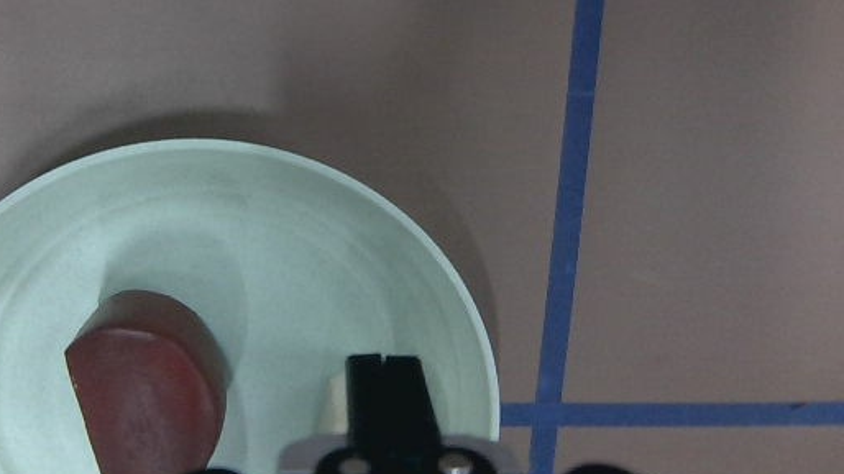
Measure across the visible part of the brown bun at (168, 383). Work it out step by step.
Real size ≈ 4.4 cm
Edge pixels: (83, 412), (221, 366)
Apparent size = √((221 − 83)² + (412 − 366)²) = 145 px
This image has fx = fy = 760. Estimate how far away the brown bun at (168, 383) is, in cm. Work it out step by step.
Depth = focal length × real size ÷ apparent size = 760 × 4.4 ÷ 145 = 23.1 cm
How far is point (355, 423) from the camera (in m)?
0.129
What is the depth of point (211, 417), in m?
0.237
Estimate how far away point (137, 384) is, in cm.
23.1
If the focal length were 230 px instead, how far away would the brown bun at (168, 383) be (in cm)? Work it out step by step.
Depth = focal length × real size ÷ apparent size = 230 × 4.4 ÷ 145 = 7.0 cm
